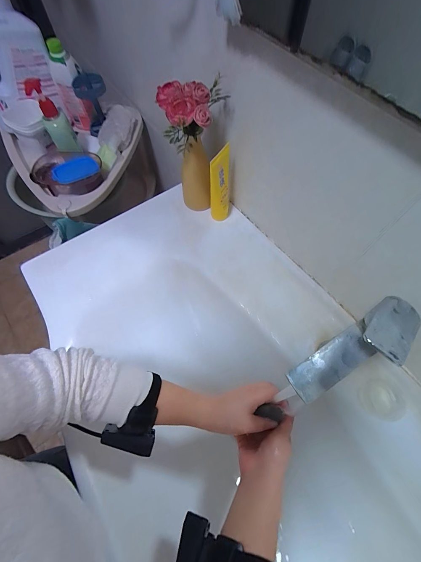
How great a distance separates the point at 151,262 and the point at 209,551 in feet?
1.503

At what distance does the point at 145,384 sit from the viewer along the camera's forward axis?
32.4 centimetres

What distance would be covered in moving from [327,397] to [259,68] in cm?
51.1

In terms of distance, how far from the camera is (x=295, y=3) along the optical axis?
1.584 m

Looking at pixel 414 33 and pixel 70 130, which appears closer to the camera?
pixel 70 130

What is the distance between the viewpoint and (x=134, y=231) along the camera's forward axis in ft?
1.858

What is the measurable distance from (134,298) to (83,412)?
0.271m

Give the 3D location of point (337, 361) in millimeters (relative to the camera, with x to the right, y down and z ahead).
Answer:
(151, 96, 298)

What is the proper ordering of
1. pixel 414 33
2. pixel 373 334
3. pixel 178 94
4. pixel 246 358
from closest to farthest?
pixel 373 334
pixel 178 94
pixel 246 358
pixel 414 33

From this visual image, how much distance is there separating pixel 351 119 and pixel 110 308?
0.501 meters

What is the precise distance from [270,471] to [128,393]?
20.6 cm

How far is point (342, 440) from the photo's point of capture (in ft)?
1.400

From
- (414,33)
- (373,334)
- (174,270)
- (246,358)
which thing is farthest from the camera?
(414,33)

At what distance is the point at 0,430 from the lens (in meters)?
0.221

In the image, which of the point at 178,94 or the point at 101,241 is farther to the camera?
the point at 101,241

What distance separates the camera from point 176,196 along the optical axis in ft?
1.974

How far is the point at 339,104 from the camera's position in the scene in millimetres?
297

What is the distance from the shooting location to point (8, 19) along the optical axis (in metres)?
0.605

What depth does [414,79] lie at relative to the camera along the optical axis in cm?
146.2

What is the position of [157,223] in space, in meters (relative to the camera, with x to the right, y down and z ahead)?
(-0.118, -0.125, 0.572)

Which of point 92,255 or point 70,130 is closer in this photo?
point 92,255

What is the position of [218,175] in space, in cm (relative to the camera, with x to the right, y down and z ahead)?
(1.4, -18.6, 46.5)

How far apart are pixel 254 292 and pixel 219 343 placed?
125 millimetres
